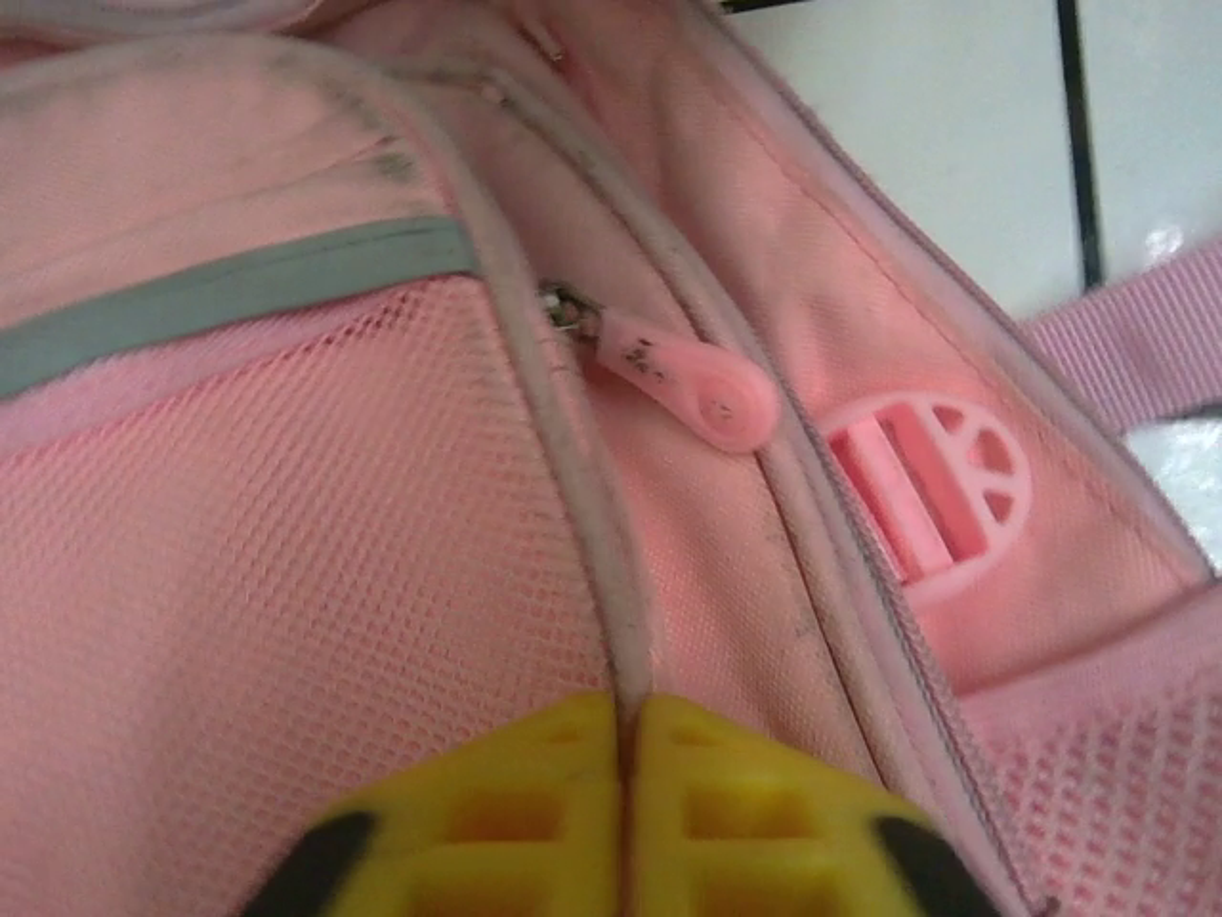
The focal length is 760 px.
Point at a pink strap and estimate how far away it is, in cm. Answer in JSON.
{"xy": [1138, 342], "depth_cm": 13.6}
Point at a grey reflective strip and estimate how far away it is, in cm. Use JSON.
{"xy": [363, 258], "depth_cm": 10.6}
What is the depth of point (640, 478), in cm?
11.0
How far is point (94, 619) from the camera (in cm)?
10.2
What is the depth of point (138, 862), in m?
0.098
